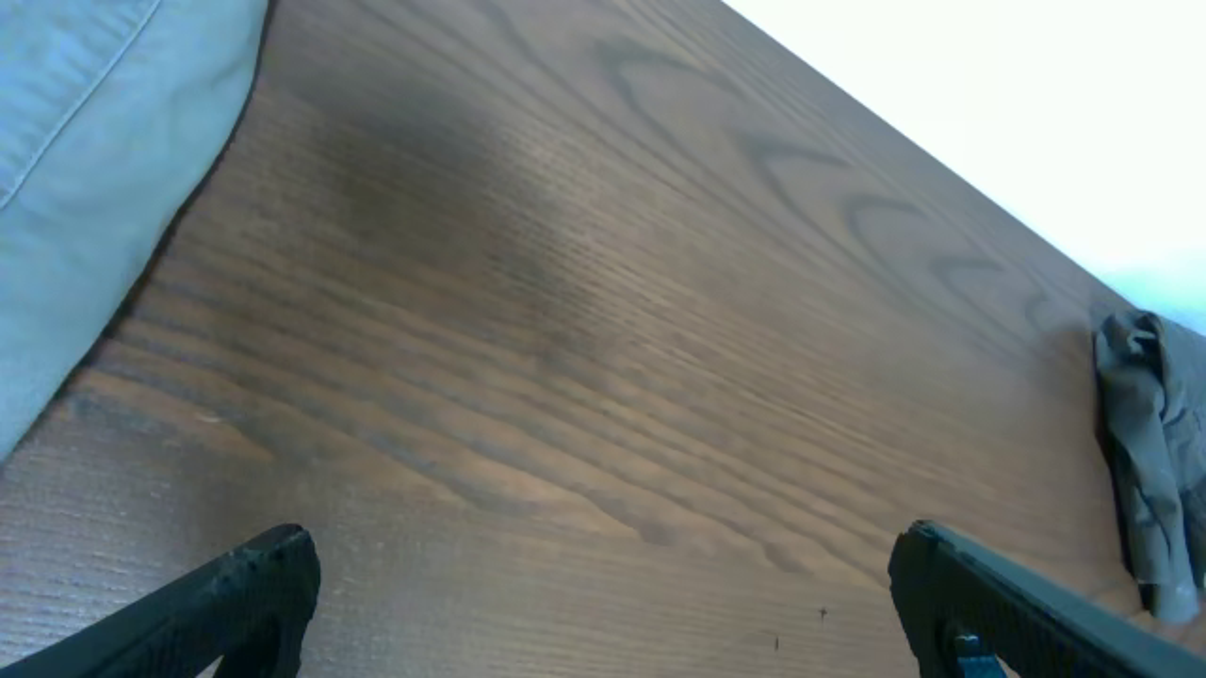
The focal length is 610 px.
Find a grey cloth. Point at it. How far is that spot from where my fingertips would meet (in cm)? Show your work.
Where the fingertips would meet: pixel (602, 556), depth ≈ 9.5 cm
Grey cloth: pixel (1150, 351), depth ≈ 55.5 cm
Forward = object depth - fingertip depth = 55.5 - 9.5 = 46.0 cm
Right of the fingertips ≈ 49.7 cm
Down from the fingertips ≈ -2.3 cm
Total distance = √(forward² + right² + down²) = √(46.0² + 49.7² + (-2.3)²) = 67.8 cm
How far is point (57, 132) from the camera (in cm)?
18.7
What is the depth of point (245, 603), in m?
0.077
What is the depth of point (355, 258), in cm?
25.1
